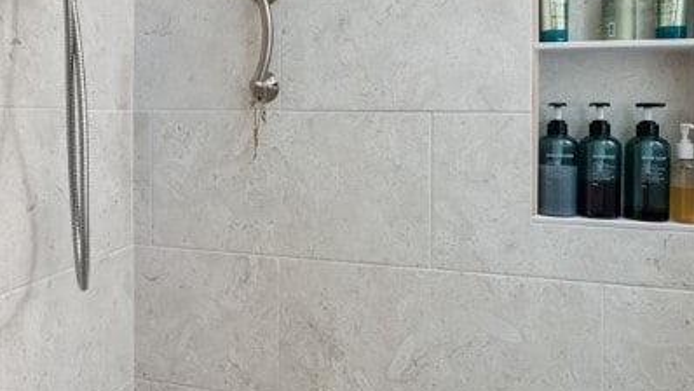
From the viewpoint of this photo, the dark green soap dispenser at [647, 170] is one hundred forty-two centimetres away.
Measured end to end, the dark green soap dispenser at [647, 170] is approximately twenty-one centimetres.
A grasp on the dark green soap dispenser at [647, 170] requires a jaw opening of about eight centimetres.
